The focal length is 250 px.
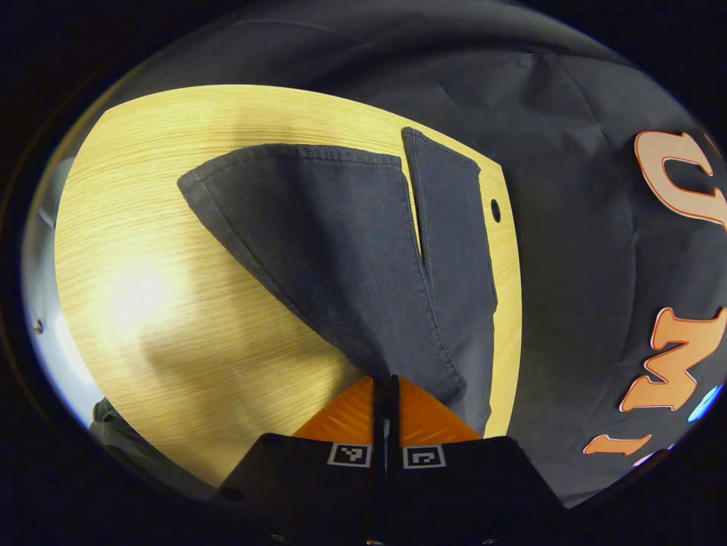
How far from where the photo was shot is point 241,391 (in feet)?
0.460

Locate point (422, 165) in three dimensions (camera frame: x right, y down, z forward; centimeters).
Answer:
(7.2, -15.5, 27.3)

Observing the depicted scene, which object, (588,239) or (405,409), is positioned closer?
(405,409)

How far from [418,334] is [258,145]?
0.773 feet

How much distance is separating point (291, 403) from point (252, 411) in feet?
0.112

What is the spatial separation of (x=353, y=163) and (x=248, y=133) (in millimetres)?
98

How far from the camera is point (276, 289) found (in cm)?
15.8

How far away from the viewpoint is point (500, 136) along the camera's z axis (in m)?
0.499

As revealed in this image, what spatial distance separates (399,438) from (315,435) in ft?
0.110

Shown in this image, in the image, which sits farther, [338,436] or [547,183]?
[547,183]

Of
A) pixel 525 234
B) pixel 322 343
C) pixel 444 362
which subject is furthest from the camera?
pixel 525 234

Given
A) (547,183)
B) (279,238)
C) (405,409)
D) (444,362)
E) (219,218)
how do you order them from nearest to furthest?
(405,409)
(219,218)
(279,238)
(444,362)
(547,183)

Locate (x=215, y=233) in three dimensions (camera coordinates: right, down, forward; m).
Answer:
(-0.098, -0.029, 0.137)

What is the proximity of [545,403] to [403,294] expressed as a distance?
0.773 metres

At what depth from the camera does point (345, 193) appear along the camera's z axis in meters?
0.190

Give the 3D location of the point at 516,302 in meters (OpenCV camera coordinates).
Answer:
(0.406, 0.088, 0.548)

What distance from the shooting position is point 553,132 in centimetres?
38.0

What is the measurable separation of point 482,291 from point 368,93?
687 mm

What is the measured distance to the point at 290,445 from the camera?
62 mm

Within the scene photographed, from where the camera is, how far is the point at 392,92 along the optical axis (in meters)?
0.510

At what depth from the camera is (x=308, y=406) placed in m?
0.170

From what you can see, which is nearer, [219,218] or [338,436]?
[338,436]

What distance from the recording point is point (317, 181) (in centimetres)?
17.3
